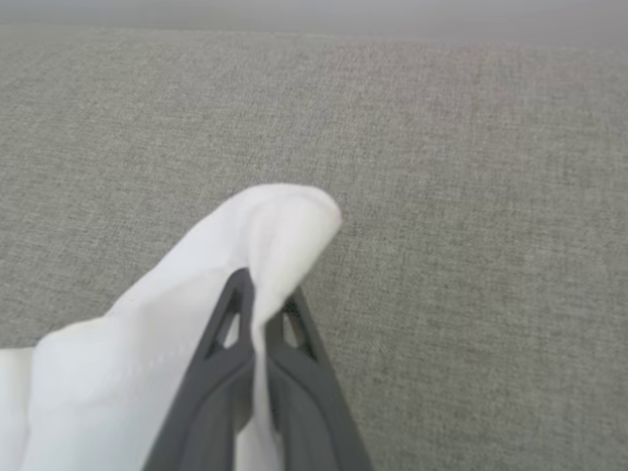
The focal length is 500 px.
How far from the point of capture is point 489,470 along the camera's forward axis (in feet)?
0.458

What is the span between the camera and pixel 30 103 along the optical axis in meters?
0.211

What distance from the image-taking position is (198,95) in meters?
0.205

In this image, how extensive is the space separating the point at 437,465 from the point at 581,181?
0.104 metres

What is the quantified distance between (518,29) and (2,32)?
1.348 ft

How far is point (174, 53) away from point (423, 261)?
5.71 inches

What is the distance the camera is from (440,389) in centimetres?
14.8

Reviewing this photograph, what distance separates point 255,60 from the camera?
0.695 feet

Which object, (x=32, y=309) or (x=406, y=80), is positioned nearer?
(x=32, y=309)

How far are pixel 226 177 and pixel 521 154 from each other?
4.16 inches

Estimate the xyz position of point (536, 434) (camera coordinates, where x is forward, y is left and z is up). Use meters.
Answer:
(0.143, -0.060, -0.054)

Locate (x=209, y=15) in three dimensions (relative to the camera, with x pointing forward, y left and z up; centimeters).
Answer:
(50.5, 11.2, 23.2)

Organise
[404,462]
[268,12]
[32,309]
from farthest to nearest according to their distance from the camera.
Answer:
[268,12] > [32,309] > [404,462]

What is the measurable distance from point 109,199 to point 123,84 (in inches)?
2.40

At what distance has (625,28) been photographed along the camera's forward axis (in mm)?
425

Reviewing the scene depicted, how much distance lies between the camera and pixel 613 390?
0.480ft

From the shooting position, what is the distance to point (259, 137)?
192 mm

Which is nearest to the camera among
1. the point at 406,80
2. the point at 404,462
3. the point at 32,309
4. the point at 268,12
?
the point at 404,462

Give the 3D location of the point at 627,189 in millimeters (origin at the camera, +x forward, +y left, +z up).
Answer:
(172, -102, 15)

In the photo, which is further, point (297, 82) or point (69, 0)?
point (69, 0)

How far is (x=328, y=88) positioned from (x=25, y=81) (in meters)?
0.144

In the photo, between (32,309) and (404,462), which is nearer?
(404,462)

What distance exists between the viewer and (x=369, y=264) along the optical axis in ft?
0.544
